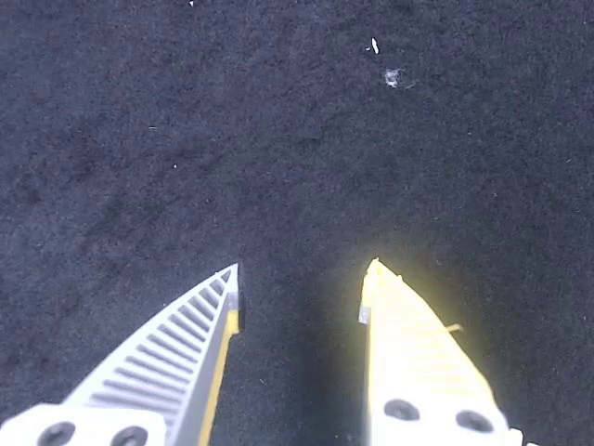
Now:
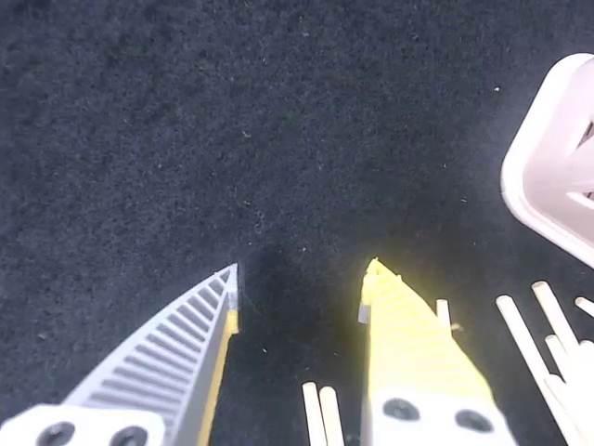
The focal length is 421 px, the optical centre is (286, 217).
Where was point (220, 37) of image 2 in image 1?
[433, 182]
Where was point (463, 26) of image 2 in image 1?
out of view
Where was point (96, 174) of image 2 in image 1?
[324, 267]
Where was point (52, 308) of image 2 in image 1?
[272, 362]
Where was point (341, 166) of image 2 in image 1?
[506, 300]
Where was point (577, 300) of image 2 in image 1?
out of view
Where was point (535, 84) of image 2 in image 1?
out of view
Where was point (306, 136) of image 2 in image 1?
[483, 270]
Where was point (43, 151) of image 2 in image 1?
[292, 243]
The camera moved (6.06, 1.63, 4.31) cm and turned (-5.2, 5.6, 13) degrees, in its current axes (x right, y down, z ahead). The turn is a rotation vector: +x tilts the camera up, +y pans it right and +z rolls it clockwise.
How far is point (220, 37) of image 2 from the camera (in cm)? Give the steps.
Same point in image 1: (433, 182)
Lens distortion: small
Without the rotation = (433, 182) rotated by (5.2, -5.6, -13) degrees = (375, 118)
Disparity in x = 375 - 220 = 155 px
Pixels from centre = 375 - 286 = 89 px
Depth = (focal length · move right - pixels from centre · move ahead) / disparity = (421 · 6.06 - 89 · 4.31) / 155 = (2551.26 - 383.59) / 155 = 2167.67 / 155 = 14.0 cm
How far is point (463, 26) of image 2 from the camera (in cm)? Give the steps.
Same point in image 1: out of view, so can't triangulate
Estimated depth ≈ 16.0 cm
